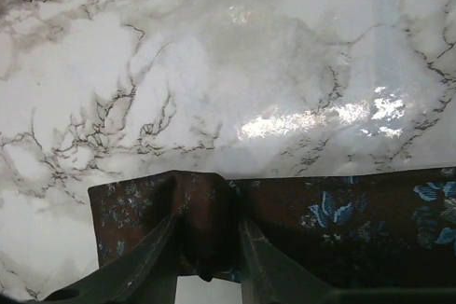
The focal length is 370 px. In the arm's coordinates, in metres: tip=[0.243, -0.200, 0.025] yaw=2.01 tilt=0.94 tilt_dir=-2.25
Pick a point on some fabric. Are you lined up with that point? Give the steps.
Fabric: at (437, 227)
Where the gripper would land, going straight down: (207, 226)
Error right in the picture ≈ 0.081 m
Error up in the picture ≈ 0.008 m
Picture right, in the arm's axes = (cos(yaw), sin(yaw)) = (cos(2.01), sin(2.01)) = (-0.425, 0.905)
Picture up, in the arm's axes = (-sin(yaw), cos(yaw)) = (-0.905, -0.425)
Move = error right × picture right + error up × picture up = 0.081 × (-0.425, 0.905) + 0.008 × (-0.905, -0.425) = (-0.042, 0.070) m
Goal = tip + move = (0.243, -0.200) + (-0.042, 0.070) = (0.201, -0.130) m
Distance to move = √((-0.042)² + 0.070²) = 0.082 m
Lined up (within 0.02 m)? 0.082 ≥ 0.02, so no
